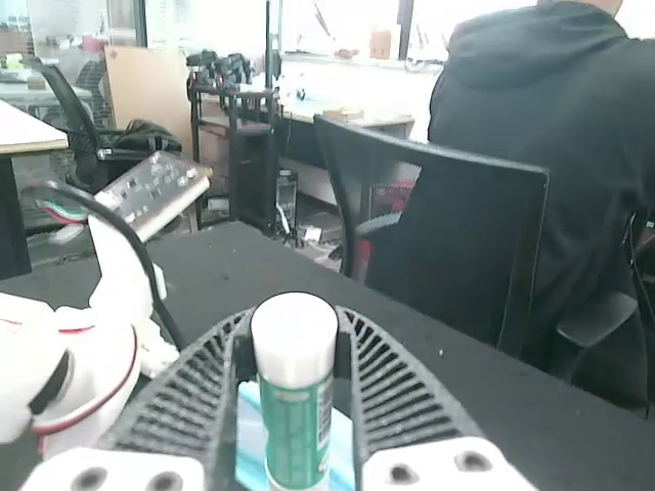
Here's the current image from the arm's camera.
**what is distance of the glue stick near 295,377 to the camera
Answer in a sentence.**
The glue stick near 295,377 lies at roughly 11.9 cm from the camera.

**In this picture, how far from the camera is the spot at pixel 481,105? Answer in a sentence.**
The estimated depth of the spot at pixel 481,105 from the camera is 73.3 cm.

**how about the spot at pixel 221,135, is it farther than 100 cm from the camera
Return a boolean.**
True

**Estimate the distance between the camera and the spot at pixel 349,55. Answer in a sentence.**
From the lens, the spot at pixel 349,55 is about 262.3 cm away.

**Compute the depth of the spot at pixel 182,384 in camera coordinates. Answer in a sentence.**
The distance from the camera to the spot at pixel 182,384 is 9.6 cm.

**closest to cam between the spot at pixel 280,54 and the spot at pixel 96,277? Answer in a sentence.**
Of the spot at pixel 96,277 and the spot at pixel 280,54, the one nearer the lens is the spot at pixel 96,277.

